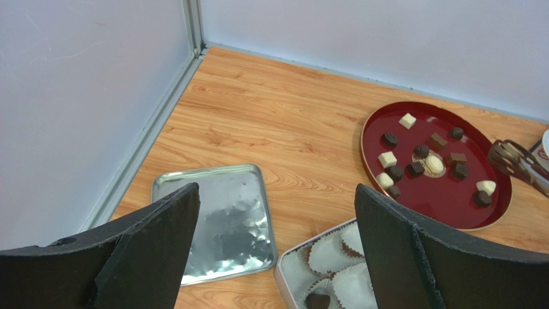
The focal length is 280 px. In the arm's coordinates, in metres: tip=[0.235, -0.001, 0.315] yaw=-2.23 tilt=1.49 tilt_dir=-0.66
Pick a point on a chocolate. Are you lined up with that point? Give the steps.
Chocolate: at (395, 171)
Where the gripper would land, going straight down: (253, 293)
Error right in the image ≈ 0.253 m
Error up in the image ≈ 0.217 m
Image right, in the arm's axes = (cos(yaw), sin(yaw)) = (cos(-2.23), sin(-2.23)) = (-0.612, -0.790)
Image up, in the arm's axes = (-sin(yaw), cos(yaw)) = (0.790, -0.612)
Move = error right × image right + error up × image up = 0.253 × (-0.612, -0.790) + 0.217 × (0.790, -0.612) = (0.017, -0.333) m
New position = tip + move = (0.235, -0.001) + (0.017, -0.333) = (0.252, -0.334) m
Length of the move = √(0.017² + (-0.333)²) = 0.333 m
Lined up (within 0.02 m)? 0.333 ≥ 0.02, so no
